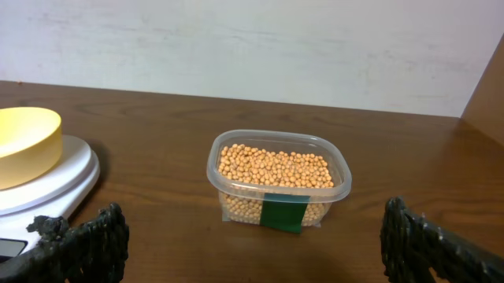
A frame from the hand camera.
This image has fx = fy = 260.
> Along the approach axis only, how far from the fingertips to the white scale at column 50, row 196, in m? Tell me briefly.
Looks like 0.143 m.
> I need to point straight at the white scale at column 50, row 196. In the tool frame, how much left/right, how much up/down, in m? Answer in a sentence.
To line the gripper up with the white scale at column 50, row 196 in its own frame, it should move 0.210 m to the left and 0.093 m down.
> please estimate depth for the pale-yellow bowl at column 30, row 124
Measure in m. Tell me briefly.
Roughly 0.317 m from the viewpoint.
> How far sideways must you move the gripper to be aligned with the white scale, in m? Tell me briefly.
Roughly 0.210 m to the left for the white scale.
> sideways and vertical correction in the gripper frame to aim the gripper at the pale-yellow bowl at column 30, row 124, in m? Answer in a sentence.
The sideways and vertical offset from the gripper's axis to the pale-yellow bowl at column 30, row 124 is 0.276 m to the left and 0.042 m down.
